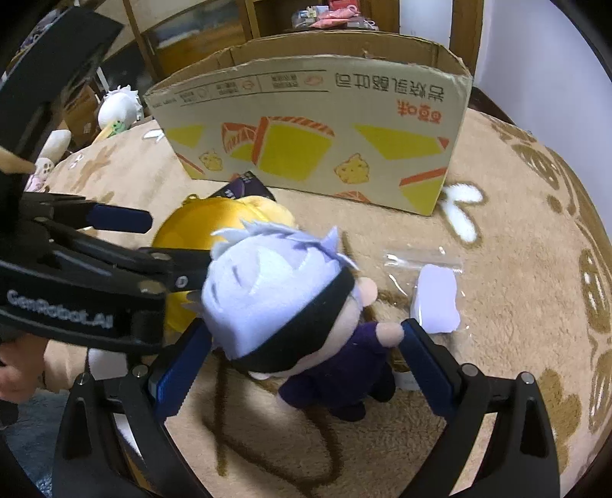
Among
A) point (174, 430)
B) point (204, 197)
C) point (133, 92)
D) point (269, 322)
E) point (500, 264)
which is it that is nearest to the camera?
point (269, 322)

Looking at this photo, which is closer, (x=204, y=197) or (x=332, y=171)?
(x=332, y=171)

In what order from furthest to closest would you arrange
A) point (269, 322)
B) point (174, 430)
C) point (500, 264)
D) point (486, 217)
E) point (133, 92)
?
point (133, 92) → point (486, 217) → point (500, 264) → point (174, 430) → point (269, 322)

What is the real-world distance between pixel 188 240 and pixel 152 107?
0.141m

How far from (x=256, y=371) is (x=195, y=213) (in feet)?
0.286

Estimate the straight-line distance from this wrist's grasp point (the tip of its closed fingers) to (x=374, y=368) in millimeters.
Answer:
49

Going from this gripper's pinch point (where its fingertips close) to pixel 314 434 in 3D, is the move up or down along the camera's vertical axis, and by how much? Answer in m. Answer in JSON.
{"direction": "down", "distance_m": 0.061}

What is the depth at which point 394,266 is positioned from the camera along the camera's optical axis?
14.4 centimetres

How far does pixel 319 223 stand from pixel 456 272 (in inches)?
4.08

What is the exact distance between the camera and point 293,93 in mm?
113

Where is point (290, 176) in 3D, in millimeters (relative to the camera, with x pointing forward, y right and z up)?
(178, -12, 61)

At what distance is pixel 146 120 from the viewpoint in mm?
735

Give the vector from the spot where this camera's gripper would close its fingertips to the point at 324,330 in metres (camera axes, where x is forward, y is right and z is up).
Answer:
(-0.048, 0.006, 0.009)

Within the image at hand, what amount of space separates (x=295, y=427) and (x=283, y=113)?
18.4cm

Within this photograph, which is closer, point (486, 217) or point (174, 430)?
point (174, 430)

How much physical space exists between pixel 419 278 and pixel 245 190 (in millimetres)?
133

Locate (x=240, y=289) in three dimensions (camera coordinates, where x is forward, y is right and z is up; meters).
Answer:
(0.080, -0.022, -0.012)

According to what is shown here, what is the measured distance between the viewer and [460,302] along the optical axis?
0.401 feet

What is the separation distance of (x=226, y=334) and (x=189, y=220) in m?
0.070

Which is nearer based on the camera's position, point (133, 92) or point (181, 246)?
point (181, 246)

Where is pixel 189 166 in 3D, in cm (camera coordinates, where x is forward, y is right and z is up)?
(20.5, -11.6, 8.8)

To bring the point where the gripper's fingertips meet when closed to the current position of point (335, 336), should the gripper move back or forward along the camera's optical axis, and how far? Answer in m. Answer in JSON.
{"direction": "back", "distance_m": 0.045}

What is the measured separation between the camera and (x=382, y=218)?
16.6 cm

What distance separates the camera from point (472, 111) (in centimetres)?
23.9

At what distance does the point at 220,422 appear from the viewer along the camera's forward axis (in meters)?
0.110

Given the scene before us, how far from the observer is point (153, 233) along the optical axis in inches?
7.56

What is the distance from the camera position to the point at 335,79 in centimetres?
9.7
